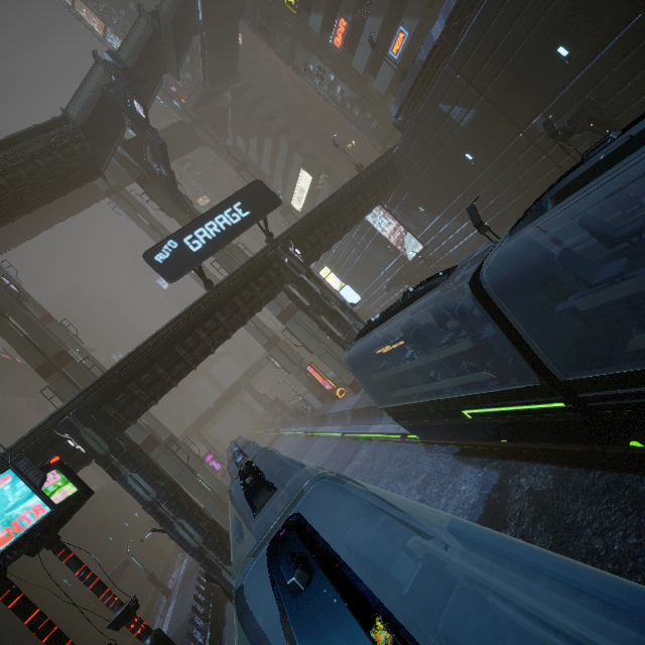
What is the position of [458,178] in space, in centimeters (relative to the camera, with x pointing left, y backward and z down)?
(-982, -2336, -1040)

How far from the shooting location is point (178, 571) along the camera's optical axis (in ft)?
104

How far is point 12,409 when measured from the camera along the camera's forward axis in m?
74.7

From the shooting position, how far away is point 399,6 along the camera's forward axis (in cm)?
2695

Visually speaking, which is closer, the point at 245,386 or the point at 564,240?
the point at 564,240

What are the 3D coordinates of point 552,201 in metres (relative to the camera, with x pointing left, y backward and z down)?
(-3.87, -5.42, -2.04)

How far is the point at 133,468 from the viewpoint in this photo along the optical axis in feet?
48.9

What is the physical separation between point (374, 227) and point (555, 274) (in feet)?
85.0

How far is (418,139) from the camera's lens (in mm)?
23094

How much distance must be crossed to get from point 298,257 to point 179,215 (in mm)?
15471

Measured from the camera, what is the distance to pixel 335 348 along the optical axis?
97.6ft

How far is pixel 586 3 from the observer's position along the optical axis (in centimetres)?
1436

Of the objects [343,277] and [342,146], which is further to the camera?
[342,146]

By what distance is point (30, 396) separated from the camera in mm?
62688

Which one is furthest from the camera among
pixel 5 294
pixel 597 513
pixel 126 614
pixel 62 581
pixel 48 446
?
pixel 62 581

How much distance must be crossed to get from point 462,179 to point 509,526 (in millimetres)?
21961

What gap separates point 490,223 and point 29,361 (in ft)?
114

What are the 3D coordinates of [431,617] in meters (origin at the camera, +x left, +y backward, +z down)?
(-0.99, -2.92, 2.67)

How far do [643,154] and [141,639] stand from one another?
27664 mm

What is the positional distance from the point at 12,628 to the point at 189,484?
13196 millimetres

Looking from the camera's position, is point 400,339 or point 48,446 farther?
point 48,446

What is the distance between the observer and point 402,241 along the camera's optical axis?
3086 cm

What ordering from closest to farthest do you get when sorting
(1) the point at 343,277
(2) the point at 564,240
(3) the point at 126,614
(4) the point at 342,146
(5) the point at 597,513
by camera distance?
(5) the point at 597,513
(3) the point at 126,614
(2) the point at 564,240
(1) the point at 343,277
(4) the point at 342,146
